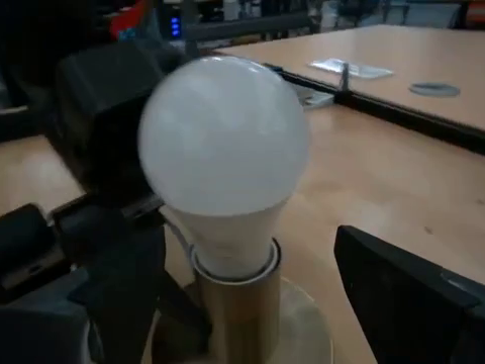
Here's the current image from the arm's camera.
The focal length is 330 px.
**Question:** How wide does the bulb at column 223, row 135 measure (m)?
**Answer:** 0.052 metres

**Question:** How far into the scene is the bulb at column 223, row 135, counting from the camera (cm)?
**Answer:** 9.5 centimetres

